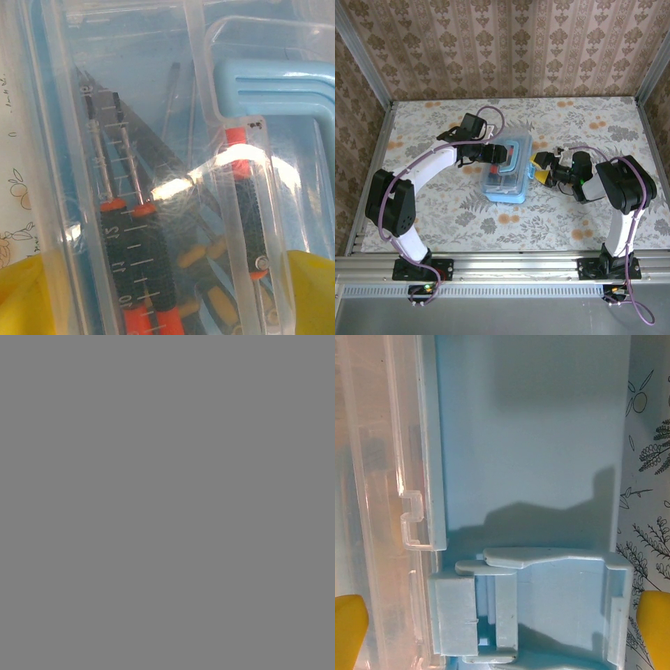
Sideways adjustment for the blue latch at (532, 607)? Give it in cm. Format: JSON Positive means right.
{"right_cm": 0.9}
